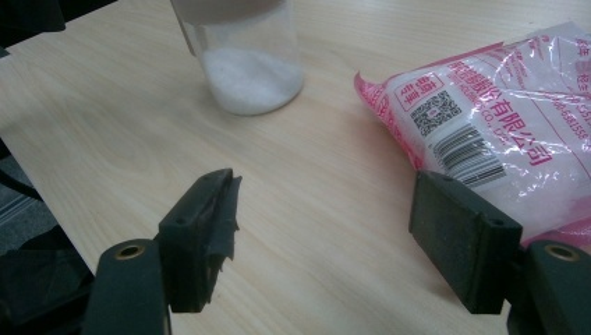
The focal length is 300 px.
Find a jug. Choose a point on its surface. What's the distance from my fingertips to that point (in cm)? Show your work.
Where the fingertips would meet: at (318, 185), depth: about 11.2 cm
Jug: at (247, 66), depth: about 21.2 cm
Forward = object depth - fingertip depth = 21.2 - 11.2 = 10.0 cm
Right of the fingertips: about -4.2 cm
Down from the fingertips: about -7.7 cm
Straight-line distance = sqrt(forward^2 + right^2 + down^2) = sqrt(10.0^2 + (-4.2)^2 + (-7.7)^2) = 13.3 cm
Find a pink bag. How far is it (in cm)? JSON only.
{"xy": [489, 117], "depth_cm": 13.3}
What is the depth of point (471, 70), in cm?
15.8
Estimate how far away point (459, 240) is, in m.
0.075
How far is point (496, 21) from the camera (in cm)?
28.8
